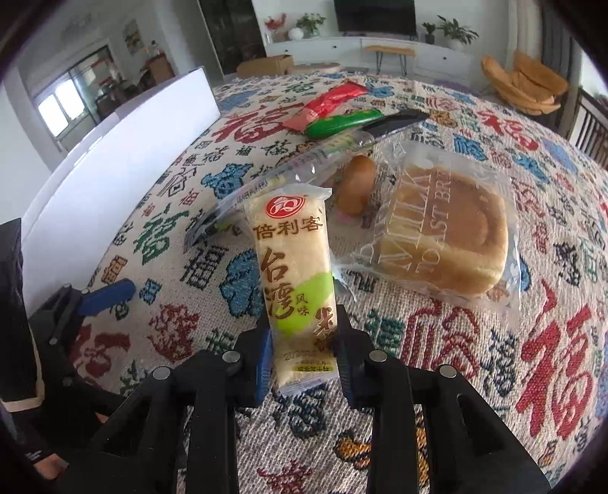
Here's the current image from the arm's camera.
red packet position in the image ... x=330, y=103
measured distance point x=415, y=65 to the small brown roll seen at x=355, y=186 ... 2.588 m
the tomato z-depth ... No tomato visible
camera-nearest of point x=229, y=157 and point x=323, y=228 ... Point x=323, y=228
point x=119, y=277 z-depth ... 0.182 m
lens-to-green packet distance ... 0.227 m
